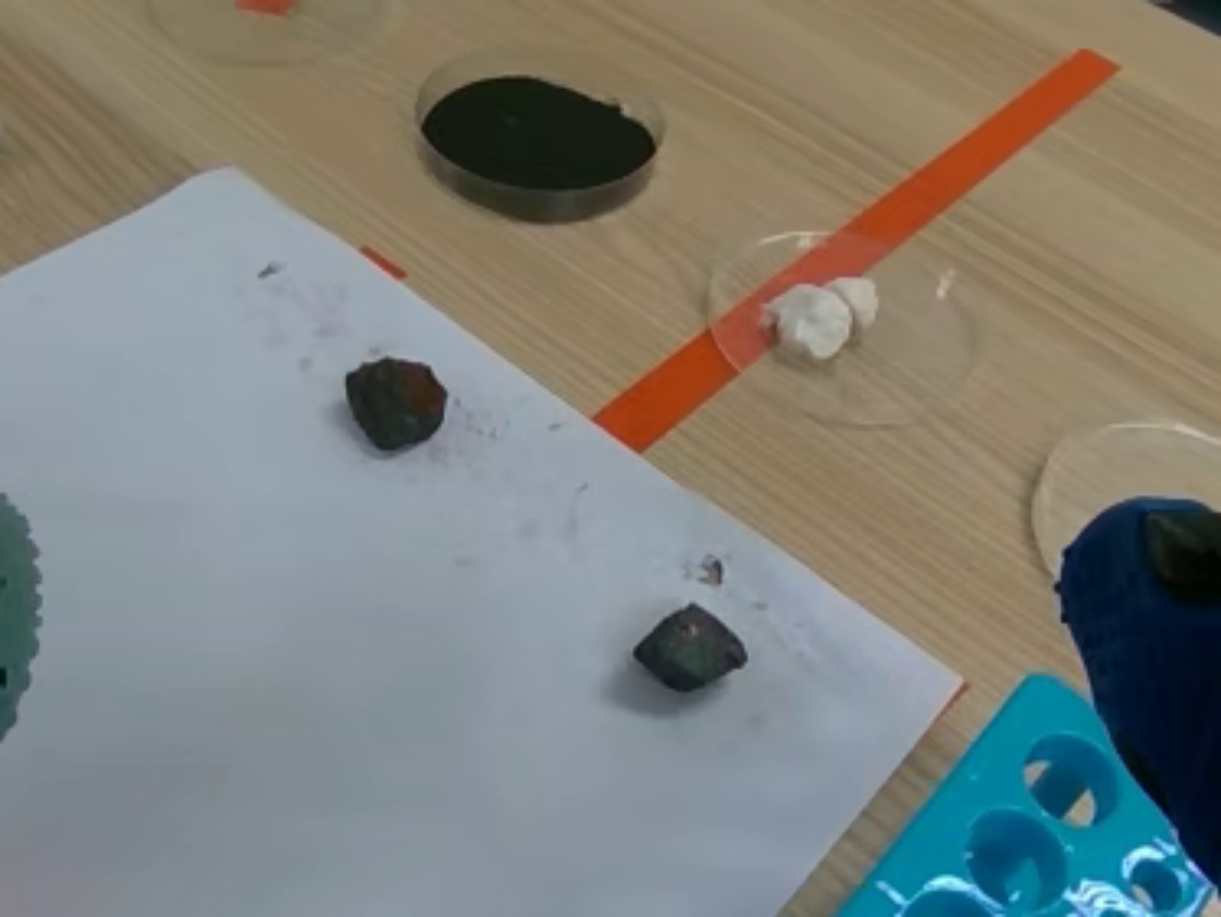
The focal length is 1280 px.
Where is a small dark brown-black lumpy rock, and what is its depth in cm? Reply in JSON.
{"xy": [693, 651], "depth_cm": 32.2}
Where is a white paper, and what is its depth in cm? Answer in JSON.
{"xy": [344, 869], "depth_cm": 29.3}
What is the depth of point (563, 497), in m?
0.37
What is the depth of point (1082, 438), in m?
0.41
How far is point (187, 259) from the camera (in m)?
0.41
